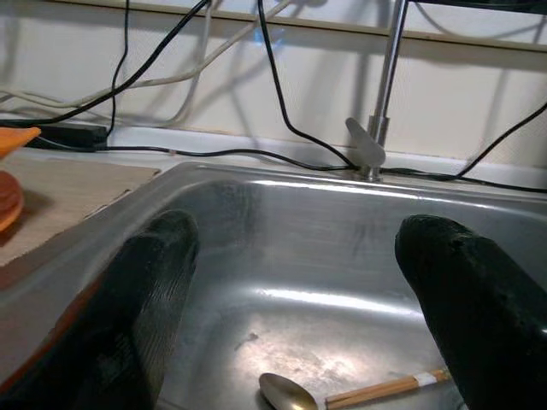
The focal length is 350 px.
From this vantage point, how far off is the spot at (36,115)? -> 52.9cm.
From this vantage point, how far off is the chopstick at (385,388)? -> 37.3cm.
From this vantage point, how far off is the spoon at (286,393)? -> 33.4cm.
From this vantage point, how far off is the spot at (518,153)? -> 54.9cm.
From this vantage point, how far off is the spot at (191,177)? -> 42.1cm.
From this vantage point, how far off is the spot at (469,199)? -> 46.4cm.
